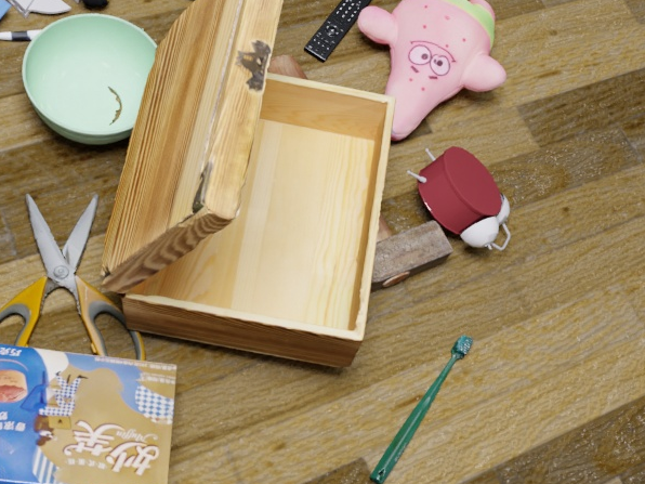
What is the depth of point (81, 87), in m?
1.03
